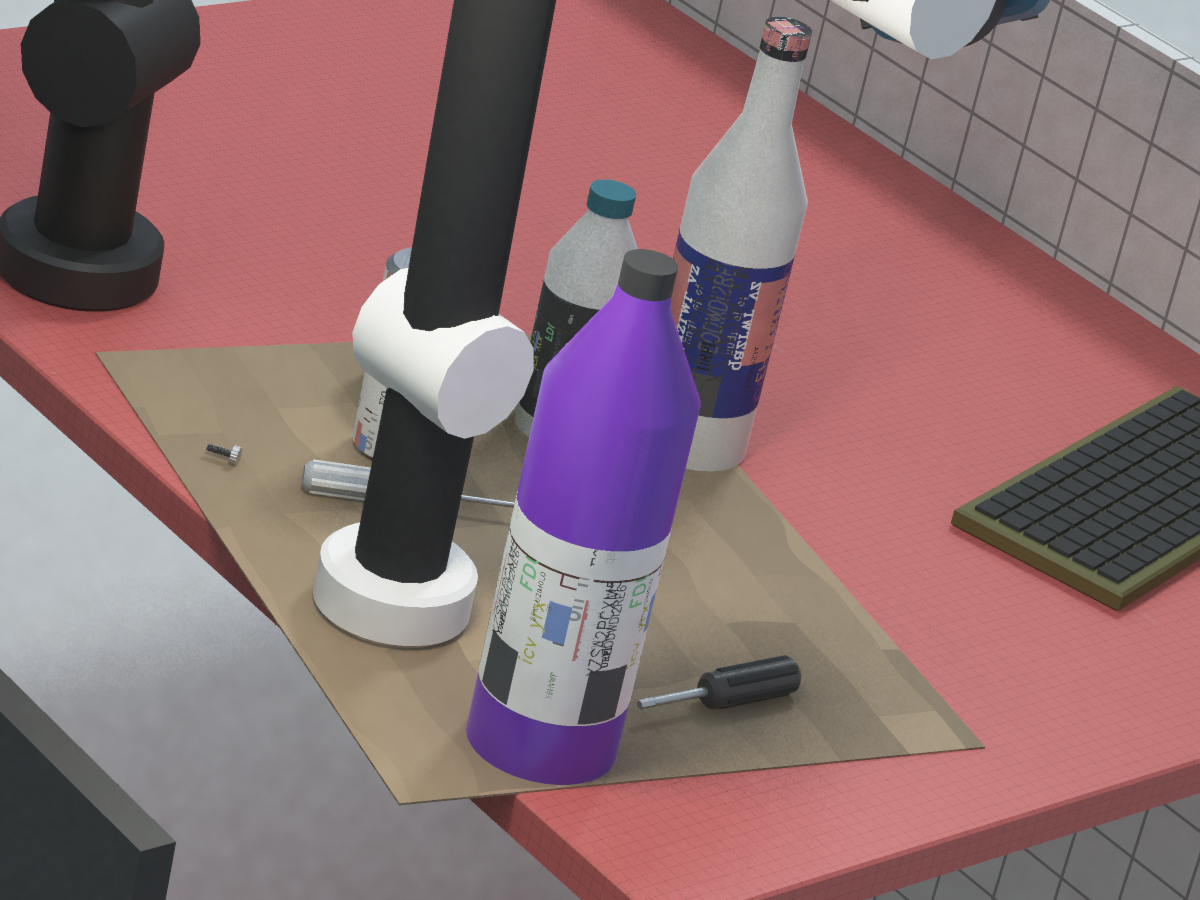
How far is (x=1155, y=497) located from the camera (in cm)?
274.9

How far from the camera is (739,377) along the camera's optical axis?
8.723ft

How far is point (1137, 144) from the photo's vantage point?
118.61 inches

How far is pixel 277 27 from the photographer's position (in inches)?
125.38

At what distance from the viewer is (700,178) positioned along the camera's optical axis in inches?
103.06

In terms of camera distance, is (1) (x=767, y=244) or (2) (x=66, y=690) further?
(2) (x=66, y=690)

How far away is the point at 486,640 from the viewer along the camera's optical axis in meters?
2.33

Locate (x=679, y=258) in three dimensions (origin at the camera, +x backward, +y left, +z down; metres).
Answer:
(-2.641, -0.051, -0.123)

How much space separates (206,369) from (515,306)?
26.6cm

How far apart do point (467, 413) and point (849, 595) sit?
344 mm

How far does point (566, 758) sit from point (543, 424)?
0.663 feet

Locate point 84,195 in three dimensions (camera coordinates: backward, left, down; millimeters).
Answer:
(-2693, 337, -166)

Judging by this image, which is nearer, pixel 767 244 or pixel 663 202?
pixel 767 244

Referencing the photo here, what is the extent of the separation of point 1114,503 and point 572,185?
525 millimetres

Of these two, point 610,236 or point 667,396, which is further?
point 610,236

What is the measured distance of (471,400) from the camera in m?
2.35

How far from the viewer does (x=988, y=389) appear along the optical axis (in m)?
2.88
